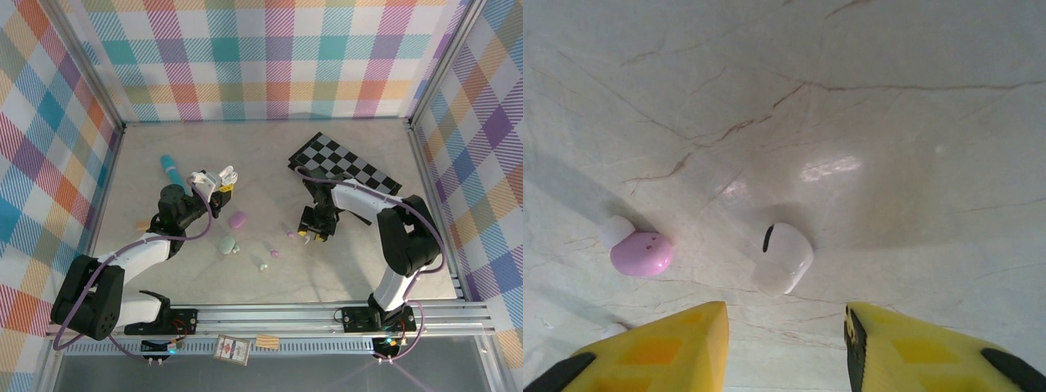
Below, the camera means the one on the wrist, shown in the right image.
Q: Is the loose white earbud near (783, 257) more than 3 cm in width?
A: no
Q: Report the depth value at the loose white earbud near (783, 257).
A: 10.3 cm
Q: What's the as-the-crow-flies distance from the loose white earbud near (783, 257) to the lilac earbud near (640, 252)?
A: 4.9 cm
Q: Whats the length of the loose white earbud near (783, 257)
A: 2.4 cm
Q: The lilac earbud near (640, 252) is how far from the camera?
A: 10.9 cm
